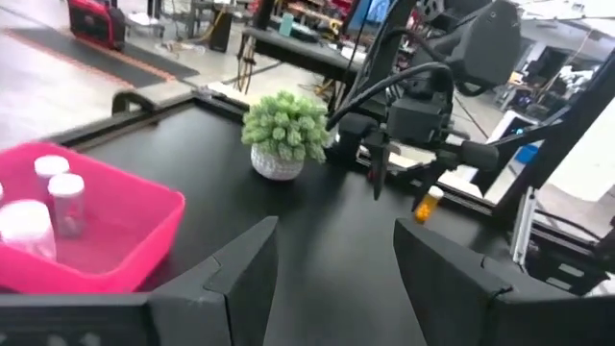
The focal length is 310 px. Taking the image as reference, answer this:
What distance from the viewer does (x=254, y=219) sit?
0.467 meters

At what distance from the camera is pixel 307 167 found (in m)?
0.652

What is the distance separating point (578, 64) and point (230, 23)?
14.389 feet

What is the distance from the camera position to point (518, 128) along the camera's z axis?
5.744 ft

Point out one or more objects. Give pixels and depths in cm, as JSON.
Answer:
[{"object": "red bin", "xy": [126, 241], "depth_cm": 36.7}]

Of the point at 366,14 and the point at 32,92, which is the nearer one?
the point at 366,14

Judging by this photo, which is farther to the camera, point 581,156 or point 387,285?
point 581,156

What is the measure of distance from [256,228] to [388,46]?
566 mm

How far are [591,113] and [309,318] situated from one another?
59.8cm

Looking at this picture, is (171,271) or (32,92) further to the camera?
(32,92)

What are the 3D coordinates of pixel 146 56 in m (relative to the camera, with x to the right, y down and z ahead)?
(-1.732, -1.263, 3.264)

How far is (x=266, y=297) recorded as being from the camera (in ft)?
0.284

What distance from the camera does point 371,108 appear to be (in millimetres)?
576

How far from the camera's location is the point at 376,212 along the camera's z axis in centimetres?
58.2

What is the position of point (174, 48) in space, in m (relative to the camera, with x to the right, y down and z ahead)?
(-1.641, -1.534, 3.730)

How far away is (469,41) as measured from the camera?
0.277 m

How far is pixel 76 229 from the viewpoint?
34.6 centimetres

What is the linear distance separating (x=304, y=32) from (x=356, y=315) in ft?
3.136
